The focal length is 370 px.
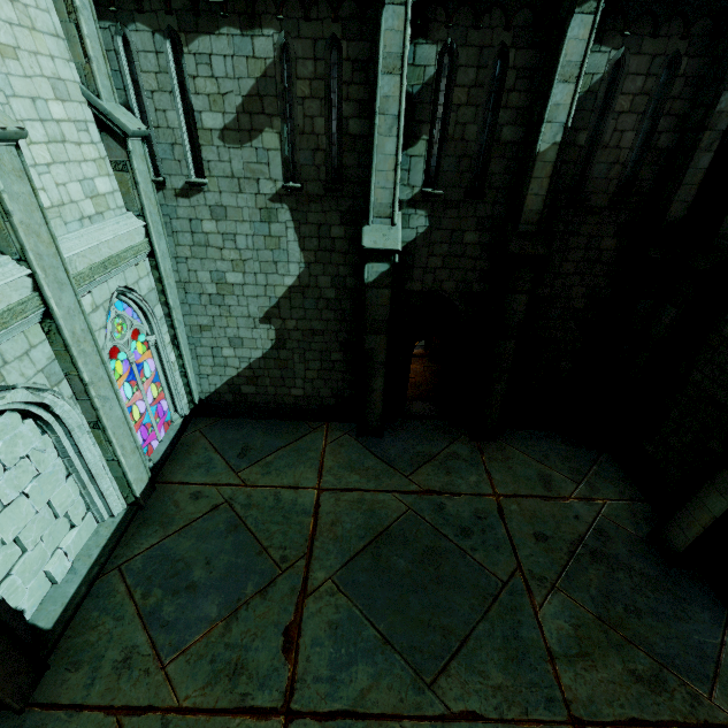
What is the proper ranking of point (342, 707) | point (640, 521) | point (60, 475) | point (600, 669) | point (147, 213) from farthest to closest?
1. point (640, 521)
2. point (147, 213)
3. point (60, 475)
4. point (600, 669)
5. point (342, 707)

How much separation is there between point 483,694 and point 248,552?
4.72 m

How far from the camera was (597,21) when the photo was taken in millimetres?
6241

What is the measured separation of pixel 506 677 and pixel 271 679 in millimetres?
3734

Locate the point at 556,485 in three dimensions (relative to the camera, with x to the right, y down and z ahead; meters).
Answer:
(4.80, 3.04, 9.20)

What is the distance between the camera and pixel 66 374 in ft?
20.6

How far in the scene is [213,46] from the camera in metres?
6.86

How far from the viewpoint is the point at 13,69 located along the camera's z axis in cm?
543

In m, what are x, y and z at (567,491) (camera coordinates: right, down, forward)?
(5.01, 3.14, 9.06)

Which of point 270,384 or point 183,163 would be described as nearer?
point 183,163

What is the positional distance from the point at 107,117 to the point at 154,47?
1578mm

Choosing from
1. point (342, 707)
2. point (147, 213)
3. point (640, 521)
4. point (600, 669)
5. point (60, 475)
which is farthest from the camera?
point (640, 521)

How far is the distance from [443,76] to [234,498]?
11.7 metres

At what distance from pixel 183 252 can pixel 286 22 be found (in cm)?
508

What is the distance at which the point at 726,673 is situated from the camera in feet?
19.9

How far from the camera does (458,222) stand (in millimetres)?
8458

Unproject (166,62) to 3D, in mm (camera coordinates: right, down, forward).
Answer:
(-3763, -5737, 6996)

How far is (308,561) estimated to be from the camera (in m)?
7.36

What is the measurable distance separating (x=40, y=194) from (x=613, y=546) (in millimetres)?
12543

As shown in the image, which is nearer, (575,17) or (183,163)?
(575,17)

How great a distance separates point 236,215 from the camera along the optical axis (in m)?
8.45

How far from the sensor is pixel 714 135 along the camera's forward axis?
712cm

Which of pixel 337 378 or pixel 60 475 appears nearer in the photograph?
pixel 60 475
